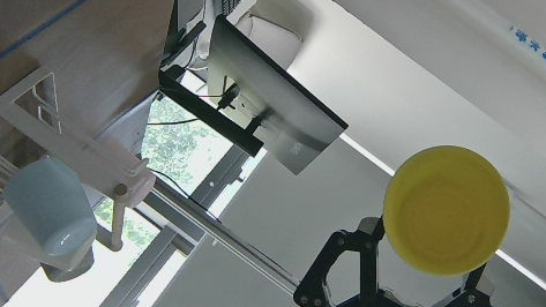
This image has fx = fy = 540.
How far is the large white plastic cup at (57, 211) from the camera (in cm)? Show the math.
Actual size ≈ 10.2 cm
Opposite edges: (26, 167), (81, 246)
Size in pixels = sqrt((81 - 26)^2 + (246 - 167)^2) = 96 px
Depth = focal length * actual size / size in pixels = 540 * 10.2 / 96 = 57.4 cm
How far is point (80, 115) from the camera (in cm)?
81.5
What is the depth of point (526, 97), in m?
2.424
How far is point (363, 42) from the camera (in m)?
2.423
